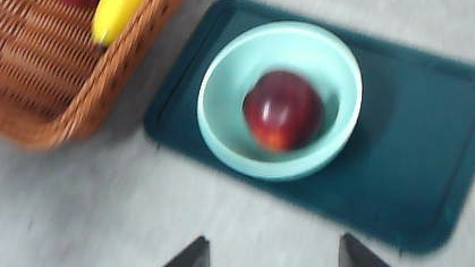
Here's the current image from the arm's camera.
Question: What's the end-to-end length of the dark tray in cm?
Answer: about 26.8 centimeters

